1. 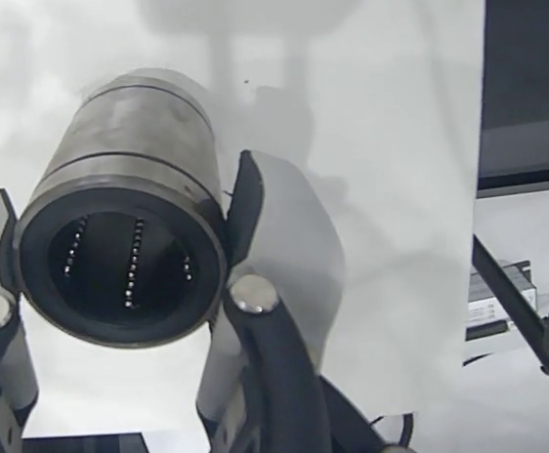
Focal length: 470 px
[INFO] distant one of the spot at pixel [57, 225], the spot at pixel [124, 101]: The spot at pixel [124, 101]
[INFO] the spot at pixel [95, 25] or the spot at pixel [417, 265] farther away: The spot at pixel [417, 265]
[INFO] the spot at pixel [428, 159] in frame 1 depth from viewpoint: 8 inches
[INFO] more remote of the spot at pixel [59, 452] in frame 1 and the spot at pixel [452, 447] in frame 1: The spot at pixel [452, 447] in frame 1
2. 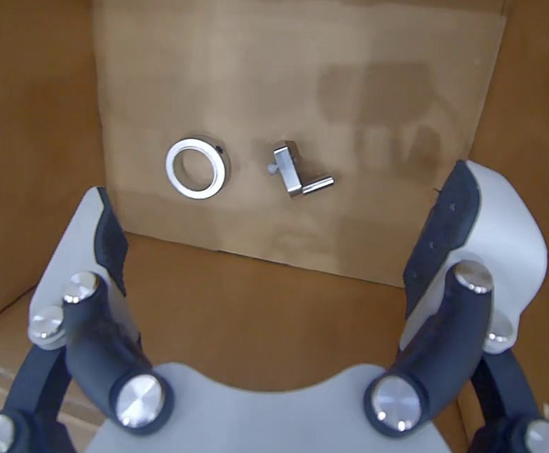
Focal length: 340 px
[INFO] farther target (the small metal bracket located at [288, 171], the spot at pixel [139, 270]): The spot at pixel [139, 270]
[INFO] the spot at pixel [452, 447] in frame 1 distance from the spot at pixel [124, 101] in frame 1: 51 inches
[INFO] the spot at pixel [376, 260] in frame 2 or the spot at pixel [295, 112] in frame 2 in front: The spot at pixel [295, 112] in frame 2
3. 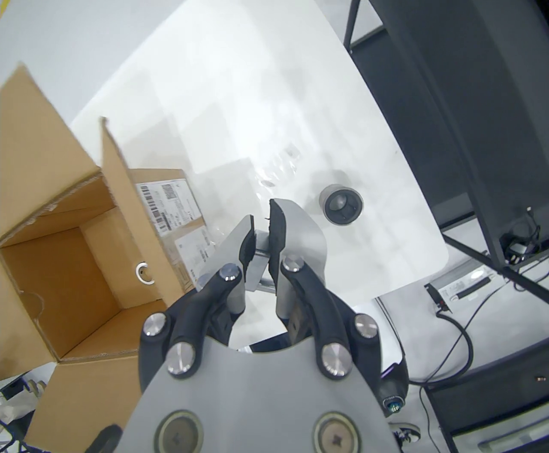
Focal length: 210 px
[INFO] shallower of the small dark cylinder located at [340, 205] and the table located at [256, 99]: The small dark cylinder
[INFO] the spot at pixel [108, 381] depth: 11 inches
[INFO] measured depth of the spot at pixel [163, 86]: 14 inches
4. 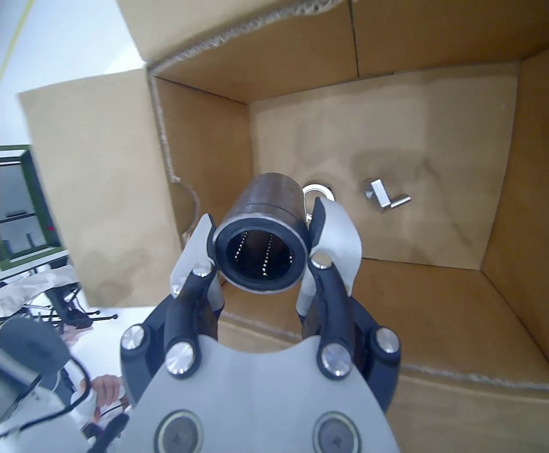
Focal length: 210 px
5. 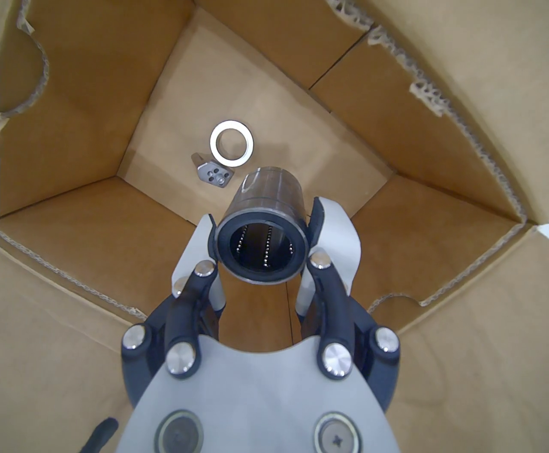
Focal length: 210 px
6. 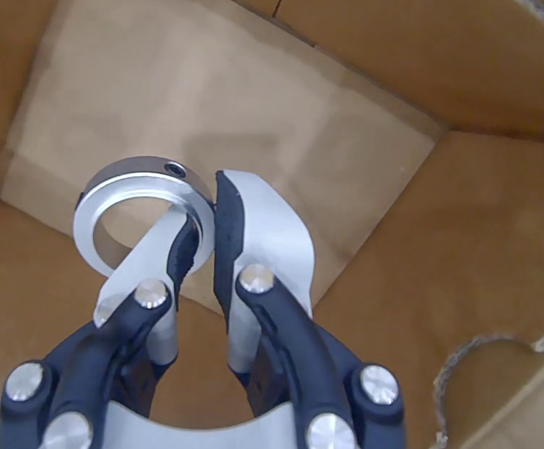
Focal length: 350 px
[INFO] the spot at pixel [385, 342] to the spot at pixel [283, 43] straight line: 8 inches
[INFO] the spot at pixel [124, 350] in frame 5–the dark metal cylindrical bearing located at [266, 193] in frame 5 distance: 3 inches
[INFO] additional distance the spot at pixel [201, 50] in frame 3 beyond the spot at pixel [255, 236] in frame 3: 8 inches
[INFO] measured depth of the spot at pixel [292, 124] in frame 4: 10 inches
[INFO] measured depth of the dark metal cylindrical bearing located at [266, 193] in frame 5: 4 inches
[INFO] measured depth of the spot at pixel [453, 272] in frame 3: 33 inches
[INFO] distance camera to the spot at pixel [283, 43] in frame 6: 9 inches
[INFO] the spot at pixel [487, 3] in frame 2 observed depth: 7 inches
